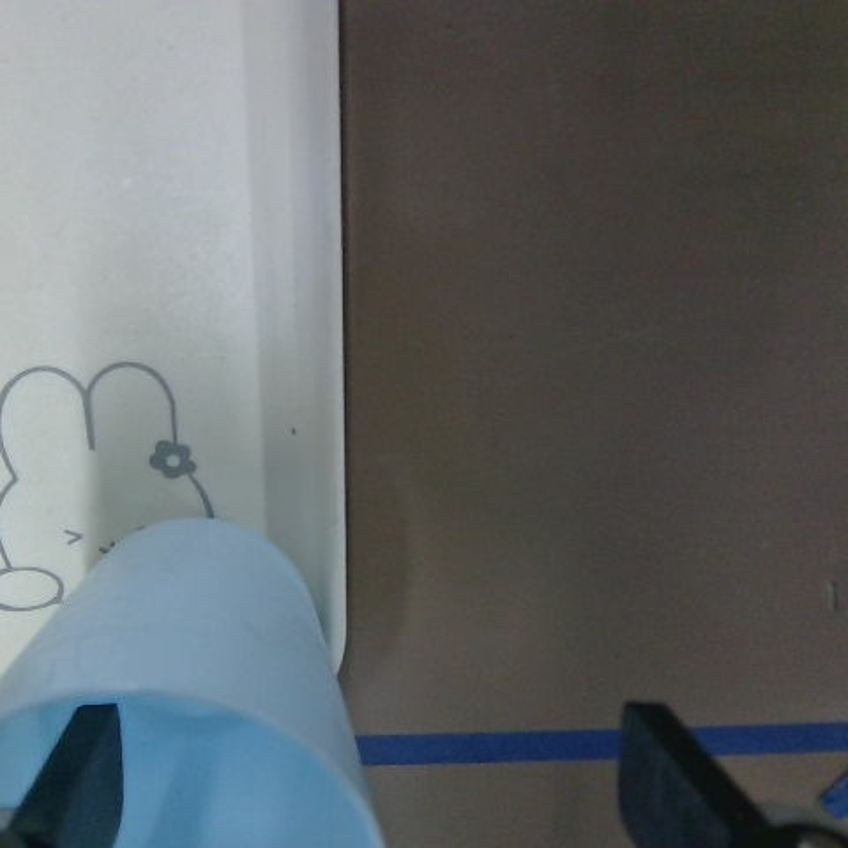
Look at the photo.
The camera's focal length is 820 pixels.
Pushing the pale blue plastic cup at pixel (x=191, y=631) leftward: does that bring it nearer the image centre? No
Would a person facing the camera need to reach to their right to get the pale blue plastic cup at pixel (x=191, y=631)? Yes
